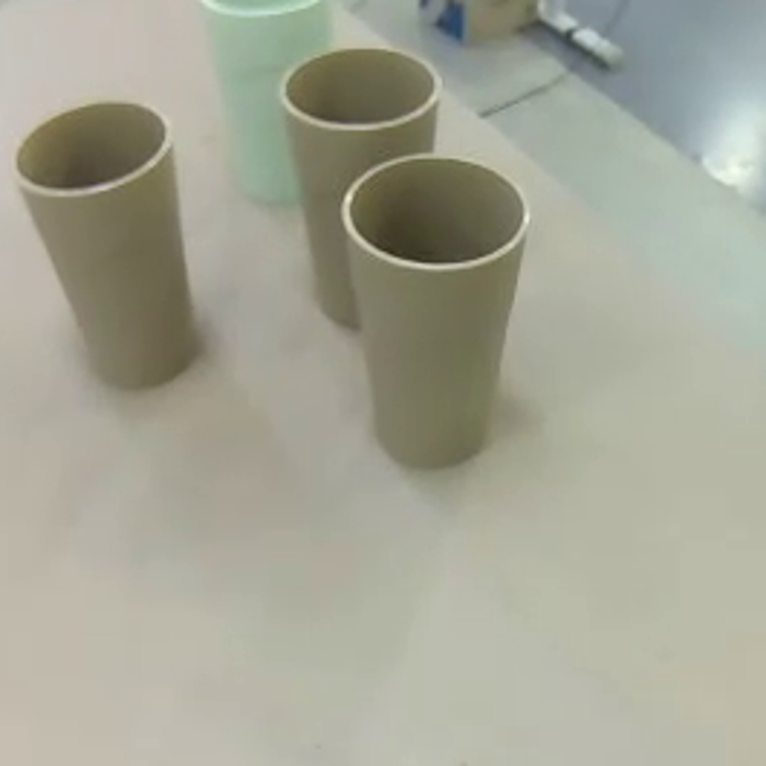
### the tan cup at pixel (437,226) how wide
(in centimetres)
7.3

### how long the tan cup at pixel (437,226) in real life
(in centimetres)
17.0

